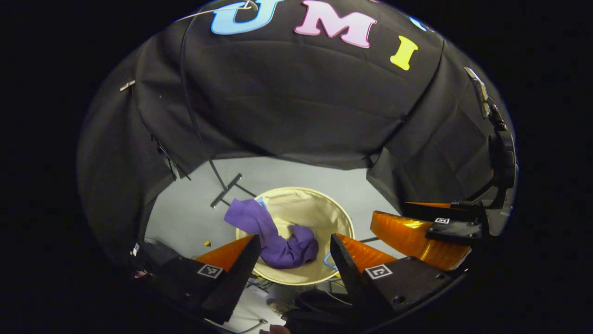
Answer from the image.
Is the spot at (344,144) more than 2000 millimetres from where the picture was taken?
no

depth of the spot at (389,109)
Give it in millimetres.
Close to 674 millimetres.

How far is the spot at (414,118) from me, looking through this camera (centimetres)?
Maybe 71.7 centimetres.

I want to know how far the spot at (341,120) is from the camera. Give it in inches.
The spot at (341,120) sits about 29.0 inches away.

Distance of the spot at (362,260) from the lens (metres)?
0.085 metres from the camera.

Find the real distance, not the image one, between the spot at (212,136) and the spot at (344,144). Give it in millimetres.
Around 810 millimetres, point to point.

